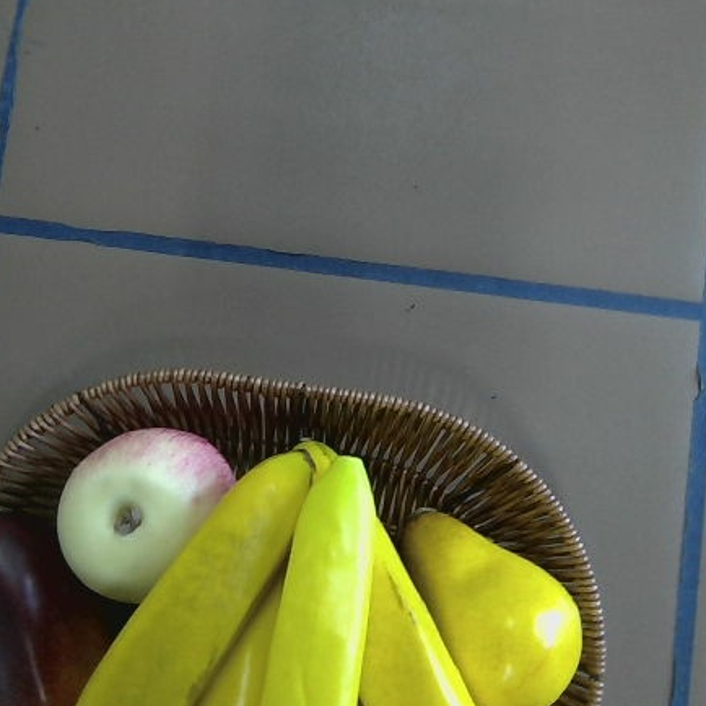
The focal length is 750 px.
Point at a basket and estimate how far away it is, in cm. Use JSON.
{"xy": [428, 459], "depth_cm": 38.1}
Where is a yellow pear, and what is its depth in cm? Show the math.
Position in the image: (508, 622)
Edge pixels: (439, 632), (551, 575)
Size in the image = sqrt((551 - 439)**2 + (632 - 575)**2) = 126 px
Real size ~ 5.6 cm
Depth = focal length * real size / size in the image = 750 * 5.6 / 126 = 33.3 cm
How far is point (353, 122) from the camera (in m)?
0.422
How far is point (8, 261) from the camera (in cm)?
42.0
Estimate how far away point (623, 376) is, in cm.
40.1
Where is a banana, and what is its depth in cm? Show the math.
Position in the image: (156, 667)
Edge pixels: (168, 568), (246, 619)
Size in the image = sqrt((246 - 168)**2 + (619 - 568)**2) = 93 px
Real size ~ 3.7 cm
Depth = focal length * real size / size in the image = 750 * 3.7 / 93 = 29.8 cm
